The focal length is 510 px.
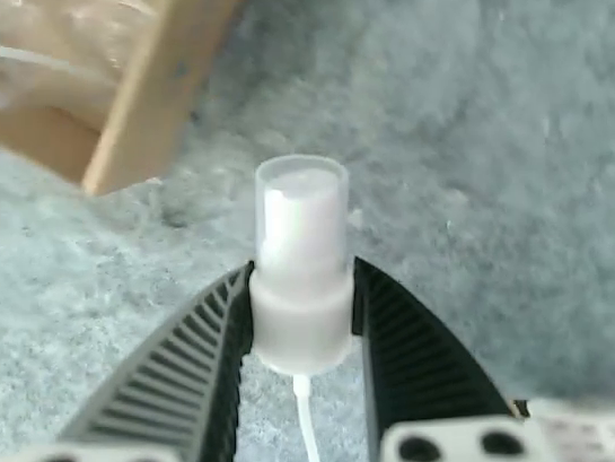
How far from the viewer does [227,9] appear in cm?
18.3

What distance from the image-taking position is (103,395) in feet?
0.300

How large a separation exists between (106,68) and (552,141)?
6.76 inches

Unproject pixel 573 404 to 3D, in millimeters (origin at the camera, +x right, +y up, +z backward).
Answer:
(107, -70, -203)

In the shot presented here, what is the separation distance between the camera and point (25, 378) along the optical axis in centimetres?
25.0

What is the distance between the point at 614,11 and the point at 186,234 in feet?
0.577

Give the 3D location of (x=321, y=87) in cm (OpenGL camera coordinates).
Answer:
(0.5, 5.2, -18.5)

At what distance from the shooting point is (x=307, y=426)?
23.3 centimetres

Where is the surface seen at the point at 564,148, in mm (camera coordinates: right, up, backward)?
(92, 29, -179)

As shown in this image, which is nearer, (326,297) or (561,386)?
(326,297)

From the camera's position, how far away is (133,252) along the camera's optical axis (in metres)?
0.221

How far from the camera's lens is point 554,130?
0.583ft

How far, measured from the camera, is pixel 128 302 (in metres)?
0.229

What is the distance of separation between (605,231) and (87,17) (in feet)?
0.690

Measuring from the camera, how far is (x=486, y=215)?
192 millimetres

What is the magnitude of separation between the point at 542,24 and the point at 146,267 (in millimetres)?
179

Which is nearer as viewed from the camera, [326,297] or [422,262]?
[326,297]

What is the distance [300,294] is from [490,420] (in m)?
0.051

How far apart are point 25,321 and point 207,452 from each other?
19.5 cm

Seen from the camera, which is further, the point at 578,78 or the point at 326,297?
the point at 578,78

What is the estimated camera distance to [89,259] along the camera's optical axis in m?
0.225
